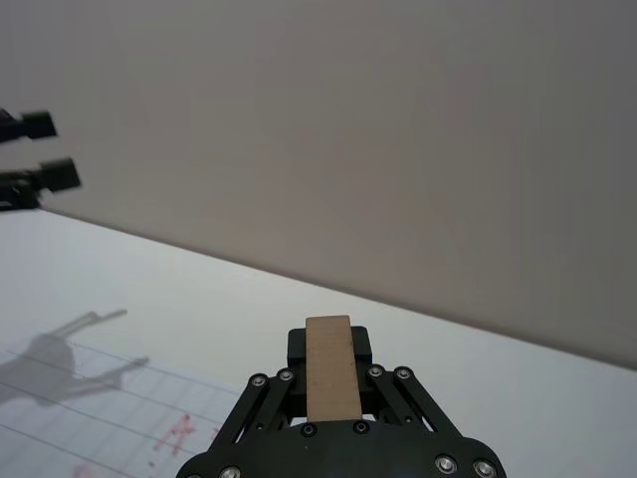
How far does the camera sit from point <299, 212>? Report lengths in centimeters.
Maybe 42.8 centimeters.
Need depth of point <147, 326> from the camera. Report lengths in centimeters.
38.7 centimeters, roughly.
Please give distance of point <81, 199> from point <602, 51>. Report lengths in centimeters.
About 62.5 centimeters.
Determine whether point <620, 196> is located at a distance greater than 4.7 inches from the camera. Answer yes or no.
yes
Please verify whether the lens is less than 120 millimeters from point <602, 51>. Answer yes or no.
no
